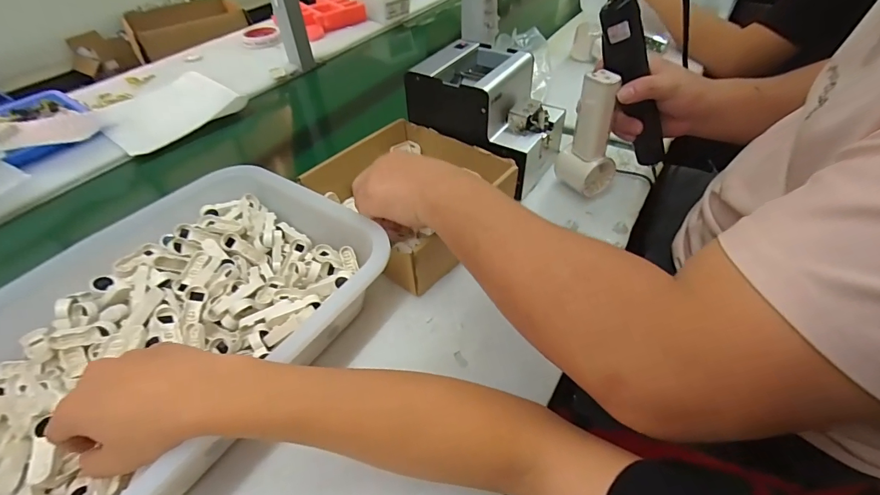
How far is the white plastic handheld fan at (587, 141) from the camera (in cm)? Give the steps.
Endpoints: (616, 74), (576, 192)
Actual size ≈ 15.3 cm
Apparent size = √((616 - 576)² + (192 - 74)²) = 125 px
Focal length ≈ 400 px
Depth = focal length · actual size / apparent size = 400 · 15.3 / 125 = 49.0 cm
